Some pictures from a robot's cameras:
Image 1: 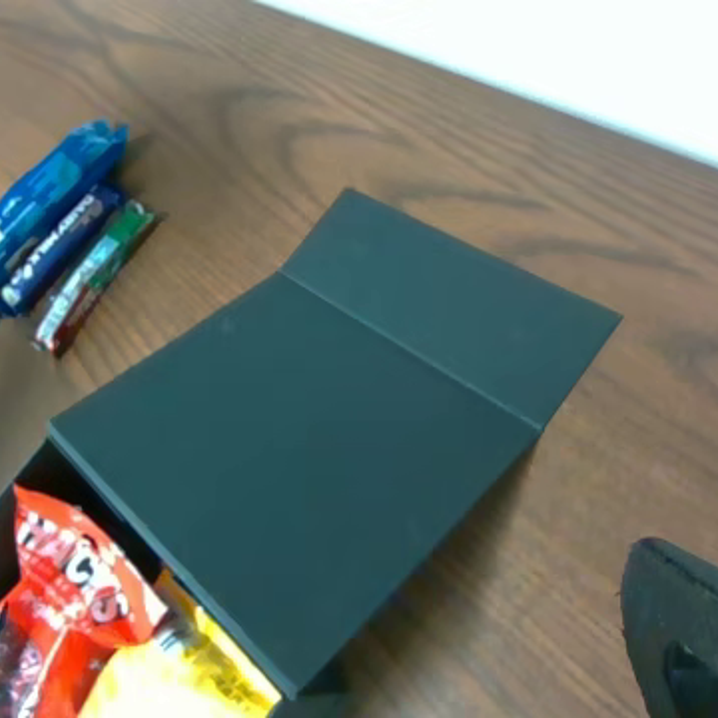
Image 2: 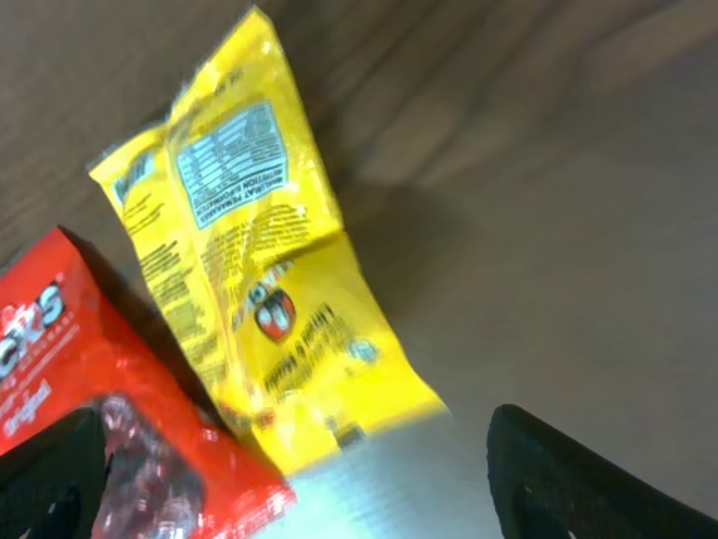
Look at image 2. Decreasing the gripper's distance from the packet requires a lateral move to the left.
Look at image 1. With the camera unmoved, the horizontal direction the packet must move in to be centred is right.
